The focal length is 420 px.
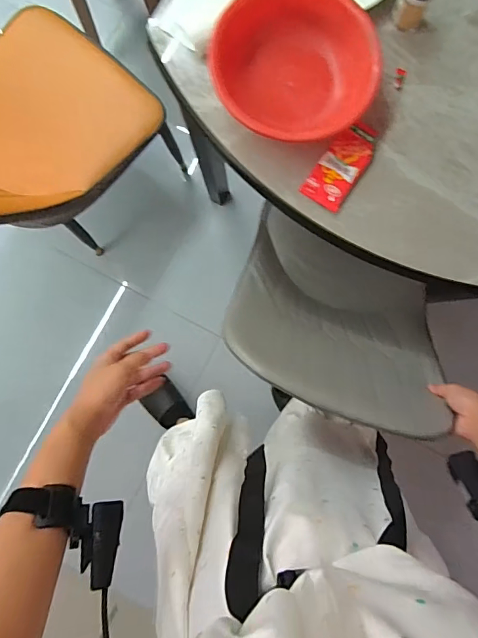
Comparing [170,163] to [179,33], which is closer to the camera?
[179,33]

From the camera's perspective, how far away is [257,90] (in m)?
0.59

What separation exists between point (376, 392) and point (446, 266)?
0.21m

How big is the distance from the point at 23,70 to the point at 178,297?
72.5 cm

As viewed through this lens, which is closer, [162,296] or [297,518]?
[297,518]

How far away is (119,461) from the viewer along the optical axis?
1.21 metres

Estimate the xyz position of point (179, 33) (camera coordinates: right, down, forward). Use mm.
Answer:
(-86, -416, 585)

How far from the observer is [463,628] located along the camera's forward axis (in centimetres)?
24.2

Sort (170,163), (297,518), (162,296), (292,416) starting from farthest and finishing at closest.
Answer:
1. (162,296)
2. (170,163)
3. (292,416)
4. (297,518)

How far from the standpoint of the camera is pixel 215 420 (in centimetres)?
80.1

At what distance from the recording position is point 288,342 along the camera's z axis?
2.097 feet

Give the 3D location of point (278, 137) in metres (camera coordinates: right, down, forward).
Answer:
(0.056, -0.253, 0.563)

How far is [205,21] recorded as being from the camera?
577 mm

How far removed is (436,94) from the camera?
58.1cm

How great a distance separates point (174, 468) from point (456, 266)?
55.8 centimetres

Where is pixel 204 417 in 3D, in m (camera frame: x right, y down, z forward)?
(-0.062, 0.179, 0.817)

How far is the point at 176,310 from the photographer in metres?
1.40

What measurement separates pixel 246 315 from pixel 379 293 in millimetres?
390

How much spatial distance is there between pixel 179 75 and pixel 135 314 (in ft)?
2.96

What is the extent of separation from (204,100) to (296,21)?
0.552 feet

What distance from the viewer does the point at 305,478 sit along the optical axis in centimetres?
51.9

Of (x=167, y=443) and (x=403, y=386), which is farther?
(x=167, y=443)

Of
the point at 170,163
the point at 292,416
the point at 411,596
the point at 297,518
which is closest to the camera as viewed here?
the point at 411,596
